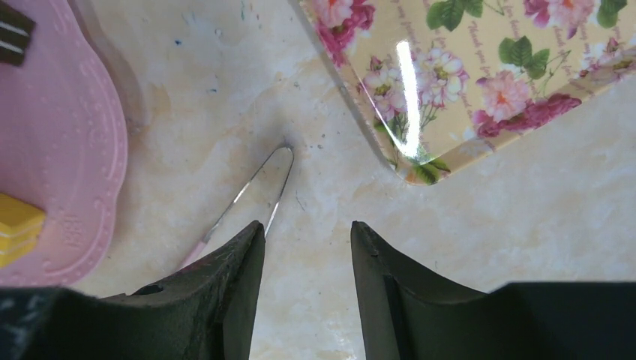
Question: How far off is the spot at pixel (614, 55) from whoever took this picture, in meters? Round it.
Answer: That's 0.21m.

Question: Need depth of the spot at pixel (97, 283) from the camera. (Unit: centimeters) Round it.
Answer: Depth: 24cm.

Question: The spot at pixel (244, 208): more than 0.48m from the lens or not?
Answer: No.

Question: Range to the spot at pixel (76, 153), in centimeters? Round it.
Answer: 21cm from the camera.

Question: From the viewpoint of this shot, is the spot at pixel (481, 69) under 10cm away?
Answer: No.

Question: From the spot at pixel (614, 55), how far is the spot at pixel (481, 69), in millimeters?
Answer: It's about 88mm.

